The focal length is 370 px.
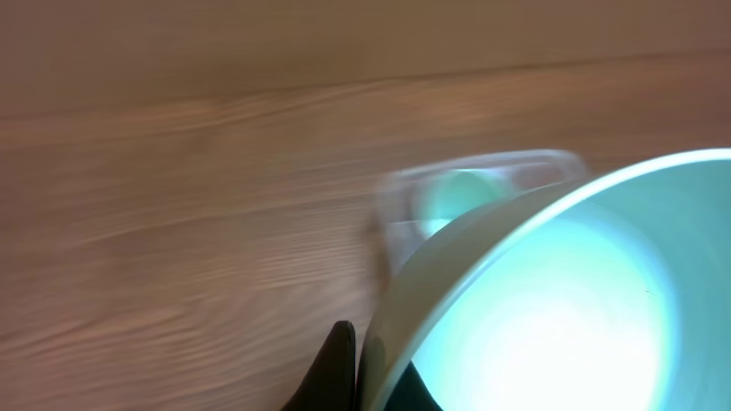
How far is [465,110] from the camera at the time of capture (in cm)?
48.5

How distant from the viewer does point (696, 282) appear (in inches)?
4.29

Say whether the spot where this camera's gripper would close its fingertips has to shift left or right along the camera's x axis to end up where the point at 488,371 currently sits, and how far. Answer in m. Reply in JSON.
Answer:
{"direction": "right", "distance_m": 0.036}

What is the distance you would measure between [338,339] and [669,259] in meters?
0.098

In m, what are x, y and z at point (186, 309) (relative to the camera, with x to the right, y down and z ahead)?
(-0.176, 0.101, 0.360)

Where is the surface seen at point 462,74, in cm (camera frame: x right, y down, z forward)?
(13.0, -18.2, 50.8)

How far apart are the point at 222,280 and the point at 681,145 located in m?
0.595

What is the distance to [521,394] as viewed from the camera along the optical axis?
108mm

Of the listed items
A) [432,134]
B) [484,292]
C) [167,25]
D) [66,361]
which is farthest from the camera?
[432,134]

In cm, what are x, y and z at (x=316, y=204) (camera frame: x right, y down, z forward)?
(-5.6, -0.2, 41.6)

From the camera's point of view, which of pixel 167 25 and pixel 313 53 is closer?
pixel 167 25

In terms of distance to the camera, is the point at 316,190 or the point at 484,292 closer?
the point at 484,292

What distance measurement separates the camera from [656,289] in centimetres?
10.9

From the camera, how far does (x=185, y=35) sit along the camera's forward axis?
0.387 metres

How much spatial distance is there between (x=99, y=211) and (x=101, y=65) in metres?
0.160

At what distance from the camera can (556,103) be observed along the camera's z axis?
50.1cm

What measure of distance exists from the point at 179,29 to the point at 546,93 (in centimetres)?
45.9

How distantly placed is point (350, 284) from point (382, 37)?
0.286 meters

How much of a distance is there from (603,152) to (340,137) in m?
0.337

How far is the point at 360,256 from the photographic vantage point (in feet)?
1.297

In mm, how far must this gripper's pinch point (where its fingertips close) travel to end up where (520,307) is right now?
46

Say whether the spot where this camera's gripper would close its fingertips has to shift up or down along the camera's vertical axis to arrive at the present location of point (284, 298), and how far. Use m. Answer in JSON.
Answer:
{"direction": "down", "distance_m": 0.058}

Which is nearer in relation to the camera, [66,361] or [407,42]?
[66,361]

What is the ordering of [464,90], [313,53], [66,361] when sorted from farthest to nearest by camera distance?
[464,90], [313,53], [66,361]

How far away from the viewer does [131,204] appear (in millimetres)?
400

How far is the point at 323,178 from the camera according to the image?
1.411ft

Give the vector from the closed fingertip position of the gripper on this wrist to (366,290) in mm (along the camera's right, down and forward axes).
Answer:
(0, 52, 286)
